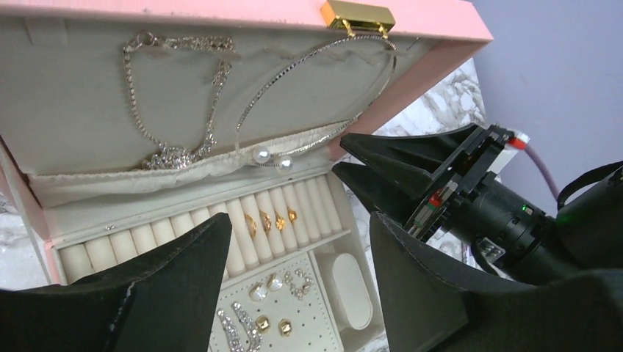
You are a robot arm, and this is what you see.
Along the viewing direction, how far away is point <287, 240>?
roughly 0.281 metres
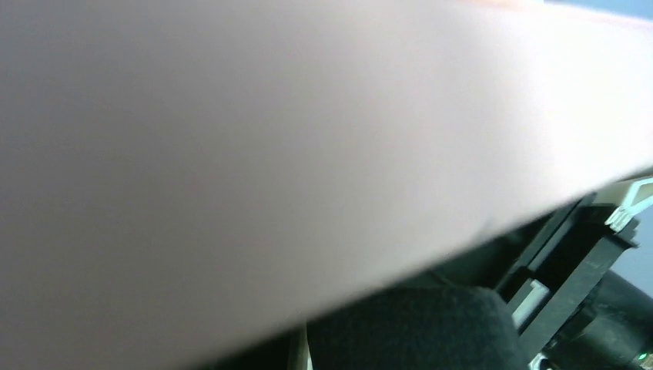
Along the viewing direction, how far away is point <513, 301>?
roughly 0.153 metres
